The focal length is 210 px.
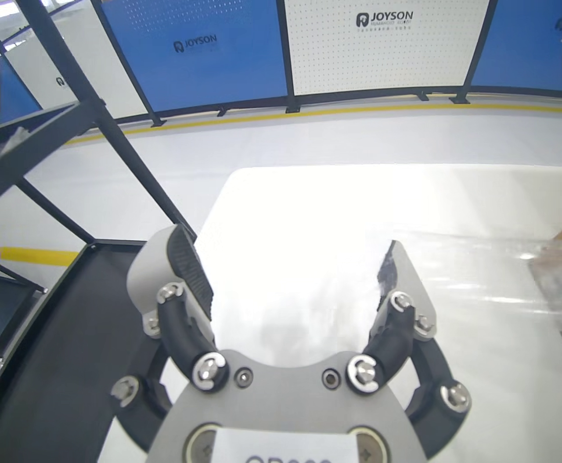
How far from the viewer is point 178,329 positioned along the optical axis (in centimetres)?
6.8

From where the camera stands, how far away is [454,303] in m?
0.180

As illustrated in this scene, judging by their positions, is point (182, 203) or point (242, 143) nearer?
point (182, 203)

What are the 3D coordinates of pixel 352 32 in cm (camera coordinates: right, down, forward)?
(48.5, -150.6, 149.4)

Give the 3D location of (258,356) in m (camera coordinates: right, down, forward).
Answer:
(-0.025, 0.108, 0.178)

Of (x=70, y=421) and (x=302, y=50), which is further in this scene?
(x=302, y=50)

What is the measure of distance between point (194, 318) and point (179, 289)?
0.013 meters

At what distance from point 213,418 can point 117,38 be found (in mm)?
2688

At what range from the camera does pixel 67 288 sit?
503 millimetres

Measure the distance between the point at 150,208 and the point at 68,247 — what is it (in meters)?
0.501

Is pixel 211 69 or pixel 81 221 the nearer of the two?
pixel 81 221

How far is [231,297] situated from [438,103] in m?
2.399

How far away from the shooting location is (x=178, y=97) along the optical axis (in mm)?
1972

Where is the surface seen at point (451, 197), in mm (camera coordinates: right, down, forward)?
(206, -42, 258)

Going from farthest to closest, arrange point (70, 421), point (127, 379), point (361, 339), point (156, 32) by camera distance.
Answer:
point (156, 32), point (70, 421), point (361, 339), point (127, 379)

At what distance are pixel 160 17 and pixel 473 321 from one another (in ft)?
8.086

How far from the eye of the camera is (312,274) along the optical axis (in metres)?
0.219

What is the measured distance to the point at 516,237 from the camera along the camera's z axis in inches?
8.23

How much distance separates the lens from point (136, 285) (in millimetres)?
78

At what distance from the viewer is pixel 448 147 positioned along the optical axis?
4.434 ft

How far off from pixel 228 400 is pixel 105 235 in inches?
60.31

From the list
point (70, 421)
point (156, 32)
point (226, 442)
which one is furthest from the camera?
point (156, 32)

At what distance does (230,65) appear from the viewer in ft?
5.687
